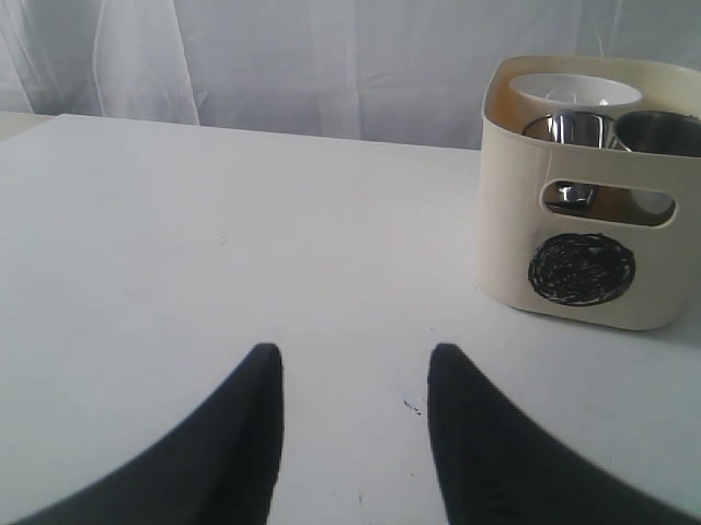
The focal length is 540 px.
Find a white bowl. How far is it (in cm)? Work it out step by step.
Pixel: (543, 93)
Edges: (516, 101), (635, 89)
Span in pixels = sqrt((635 - 516)^2 + (101 - 89)^2) = 120 px
Physical span ≈ 12.9 cm
Depth = focal length * physical span / span in pixels = 540 * 12.9 / 120 = 58.0 cm
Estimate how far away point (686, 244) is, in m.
0.395
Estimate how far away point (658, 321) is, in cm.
42.8
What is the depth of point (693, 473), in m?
0.322
